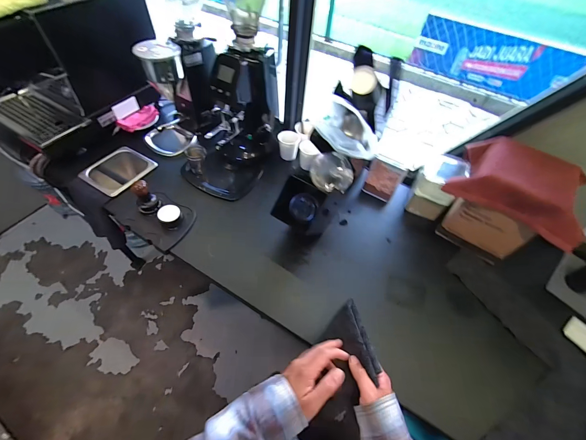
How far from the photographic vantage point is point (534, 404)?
563mm

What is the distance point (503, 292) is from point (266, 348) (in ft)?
3.624

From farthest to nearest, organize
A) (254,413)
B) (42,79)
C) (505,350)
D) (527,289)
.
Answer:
(42,79), (527,289), (505,350), (254,413)

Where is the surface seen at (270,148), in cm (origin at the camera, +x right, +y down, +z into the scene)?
(-8.0, -24.7, 93.5)

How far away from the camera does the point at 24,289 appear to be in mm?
1555

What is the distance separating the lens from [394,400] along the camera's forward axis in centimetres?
41.5

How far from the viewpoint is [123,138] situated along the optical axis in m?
0.991

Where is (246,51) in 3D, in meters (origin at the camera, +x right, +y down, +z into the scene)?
(-0.120, -0.435, 0.696)

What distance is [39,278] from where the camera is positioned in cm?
160.3

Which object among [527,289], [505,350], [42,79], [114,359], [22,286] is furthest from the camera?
[22,286]

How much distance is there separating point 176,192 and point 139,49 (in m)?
0.410

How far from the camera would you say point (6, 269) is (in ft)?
5.376

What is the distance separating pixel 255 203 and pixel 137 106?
0.642m

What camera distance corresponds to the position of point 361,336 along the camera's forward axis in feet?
1.549

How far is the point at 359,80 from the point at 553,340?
2.436 ft

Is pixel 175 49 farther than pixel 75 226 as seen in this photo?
No

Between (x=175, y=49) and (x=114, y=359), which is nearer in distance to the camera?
(x=175, y=49)

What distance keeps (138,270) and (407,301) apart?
1.595 meters

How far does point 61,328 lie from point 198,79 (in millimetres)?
1530

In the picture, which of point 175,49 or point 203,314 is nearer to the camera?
point 175,49

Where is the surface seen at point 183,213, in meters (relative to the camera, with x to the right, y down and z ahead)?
(-0.321, -0.020, 0.789)

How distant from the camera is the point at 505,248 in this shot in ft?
2.244

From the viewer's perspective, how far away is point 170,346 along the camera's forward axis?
56.20 inches
